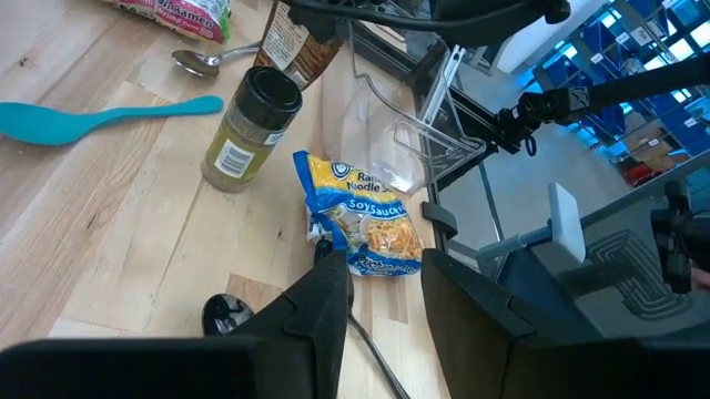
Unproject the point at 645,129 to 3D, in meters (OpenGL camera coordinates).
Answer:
(3.488, 0.900, -4.304)

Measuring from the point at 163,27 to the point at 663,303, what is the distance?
54.81 inches

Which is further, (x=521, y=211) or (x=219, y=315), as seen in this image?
(x=521, y=211)

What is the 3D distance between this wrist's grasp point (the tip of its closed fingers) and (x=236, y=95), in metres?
0.20

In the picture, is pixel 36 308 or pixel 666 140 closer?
pixel 36 308

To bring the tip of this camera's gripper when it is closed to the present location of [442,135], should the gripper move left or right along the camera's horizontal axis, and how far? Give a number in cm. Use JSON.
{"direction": "right", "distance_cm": 7.9}

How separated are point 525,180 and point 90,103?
330.2cm

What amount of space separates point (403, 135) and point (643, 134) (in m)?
5.28

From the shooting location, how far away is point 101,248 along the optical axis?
0.769 feet

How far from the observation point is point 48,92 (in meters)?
0.27

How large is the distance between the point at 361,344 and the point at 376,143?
0.706 feet

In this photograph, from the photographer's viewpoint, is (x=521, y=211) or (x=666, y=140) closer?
(x=521, y=211)

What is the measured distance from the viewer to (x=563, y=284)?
124.6 centimetres

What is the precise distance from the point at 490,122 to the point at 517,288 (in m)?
0.55

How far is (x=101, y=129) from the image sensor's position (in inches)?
10.91

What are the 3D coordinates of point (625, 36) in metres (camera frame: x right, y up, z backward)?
(2.678, 1.674, -3.550)

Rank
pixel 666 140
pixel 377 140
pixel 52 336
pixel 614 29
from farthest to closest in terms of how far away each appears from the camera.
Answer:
pixel 666 140, pixel 614 29, pixel 377 140, pixel 52 336

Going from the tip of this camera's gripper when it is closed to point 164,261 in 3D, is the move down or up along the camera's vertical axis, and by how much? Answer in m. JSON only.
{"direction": "down", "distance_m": 0.022}

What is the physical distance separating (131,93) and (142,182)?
9.2 centimetres

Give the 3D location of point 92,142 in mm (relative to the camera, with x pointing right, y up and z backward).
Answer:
(-199, 46, -267)

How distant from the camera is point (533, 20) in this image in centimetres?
21.5

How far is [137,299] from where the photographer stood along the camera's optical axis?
23.1 centimetres

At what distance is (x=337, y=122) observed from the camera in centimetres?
43.1

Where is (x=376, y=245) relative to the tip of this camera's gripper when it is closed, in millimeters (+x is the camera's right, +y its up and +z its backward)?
(7, -19, -213)

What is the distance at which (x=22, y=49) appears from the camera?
27.5 cm

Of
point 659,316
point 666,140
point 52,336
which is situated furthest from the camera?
point 666,140

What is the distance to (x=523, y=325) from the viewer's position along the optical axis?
6.2cm
